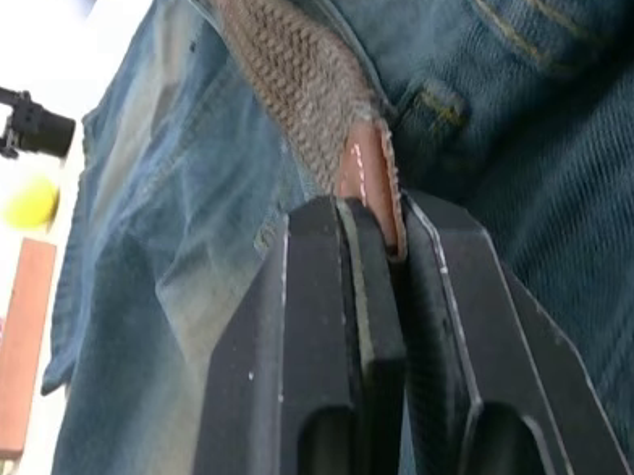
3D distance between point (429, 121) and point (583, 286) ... 4cm
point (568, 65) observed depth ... 11cm
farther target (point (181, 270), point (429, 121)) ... point (181, 270)
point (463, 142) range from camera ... 12cm
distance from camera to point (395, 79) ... 13cm
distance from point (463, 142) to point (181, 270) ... 18cm
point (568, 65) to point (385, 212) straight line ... 5cm
